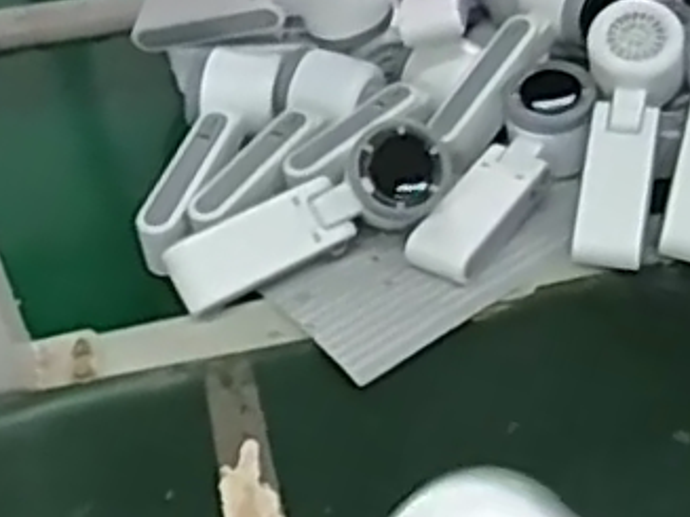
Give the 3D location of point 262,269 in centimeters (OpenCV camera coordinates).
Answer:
(-4.4, 0.6, 67.0)

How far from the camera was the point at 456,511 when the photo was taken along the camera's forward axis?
31.2 cm

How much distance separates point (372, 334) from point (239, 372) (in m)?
0.072

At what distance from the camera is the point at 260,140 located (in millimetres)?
717

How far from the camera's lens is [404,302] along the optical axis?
66.0cm

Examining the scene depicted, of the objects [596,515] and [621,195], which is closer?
[596,515]

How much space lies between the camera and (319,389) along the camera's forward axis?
62.5 cm

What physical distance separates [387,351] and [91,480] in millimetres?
158

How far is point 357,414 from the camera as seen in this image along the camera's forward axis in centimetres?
61.4

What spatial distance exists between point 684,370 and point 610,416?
0.164ft

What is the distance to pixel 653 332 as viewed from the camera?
0.638 meters

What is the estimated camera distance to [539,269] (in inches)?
26.46

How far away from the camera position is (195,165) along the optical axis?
0.707 m

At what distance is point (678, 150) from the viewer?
2.227ft

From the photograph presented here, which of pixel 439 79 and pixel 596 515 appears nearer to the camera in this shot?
pixel 596 515

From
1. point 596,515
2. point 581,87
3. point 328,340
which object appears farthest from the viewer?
point 581,87

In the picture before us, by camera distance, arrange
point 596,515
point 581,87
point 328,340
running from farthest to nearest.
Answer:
1. point 581,87
2. point 328,340
3. point 596,515

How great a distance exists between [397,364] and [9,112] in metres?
0.741

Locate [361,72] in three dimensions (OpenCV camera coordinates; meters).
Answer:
(0.011, -0.116, 0.743)

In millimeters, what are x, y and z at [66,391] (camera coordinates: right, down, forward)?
(-138, 66, 627)

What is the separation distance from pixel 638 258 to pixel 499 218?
0.083 m

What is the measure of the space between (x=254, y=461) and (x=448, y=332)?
0.123 metres

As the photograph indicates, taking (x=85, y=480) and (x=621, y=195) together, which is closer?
(x=85, y=480)
